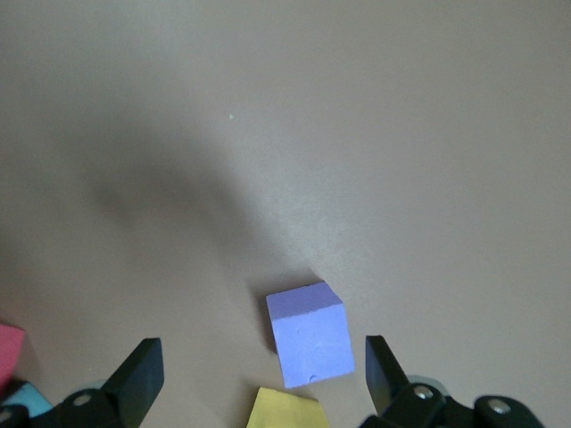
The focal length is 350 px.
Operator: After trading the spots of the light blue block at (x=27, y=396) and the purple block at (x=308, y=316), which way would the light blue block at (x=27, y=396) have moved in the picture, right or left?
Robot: right
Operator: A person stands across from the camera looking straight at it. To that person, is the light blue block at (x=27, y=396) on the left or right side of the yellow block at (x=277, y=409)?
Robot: right
